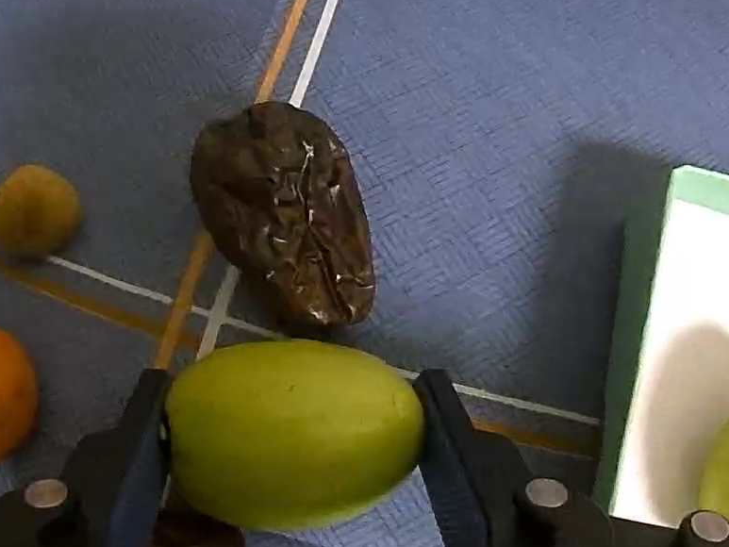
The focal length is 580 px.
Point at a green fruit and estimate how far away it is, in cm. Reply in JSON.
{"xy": [289, 436], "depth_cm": 9.5}
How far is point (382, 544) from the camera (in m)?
0.118
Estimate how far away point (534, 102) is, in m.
0.156
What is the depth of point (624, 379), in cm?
10.8
